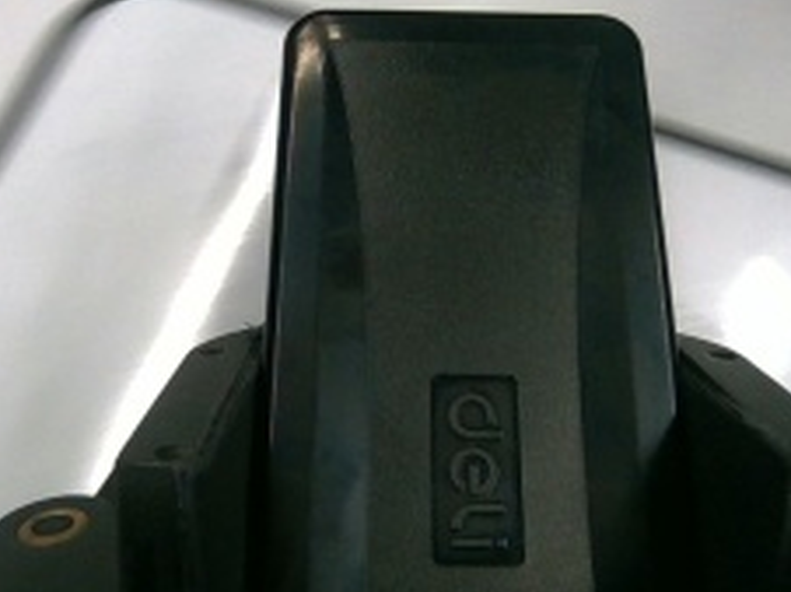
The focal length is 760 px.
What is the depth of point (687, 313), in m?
0.120
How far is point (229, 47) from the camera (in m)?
0.137
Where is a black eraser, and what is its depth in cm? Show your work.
Location: (456, 376)
Edges: (272, 382), (674, 387)
Span in pixels = √((674 - 272)² + (387 - 382)²) = 402 px
Physical span ≈ 4.2 cm
Distance = focal length · physical span / span in pixels = 760 · 4.2 / 402 = 7.9 cm
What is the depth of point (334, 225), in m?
0.083
